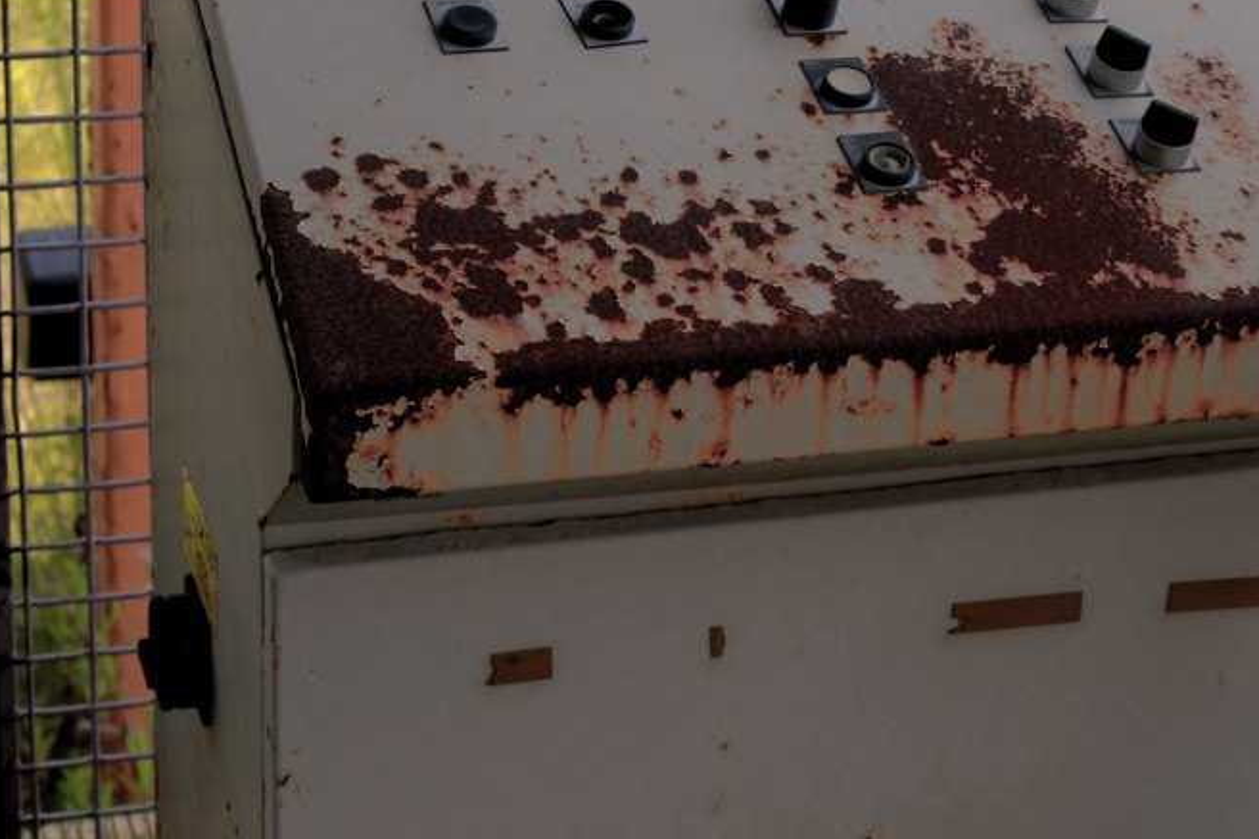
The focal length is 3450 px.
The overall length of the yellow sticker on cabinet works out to 0.3 feet.
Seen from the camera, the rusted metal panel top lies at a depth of 5.7 feet.
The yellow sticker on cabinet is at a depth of 6.3 feet.
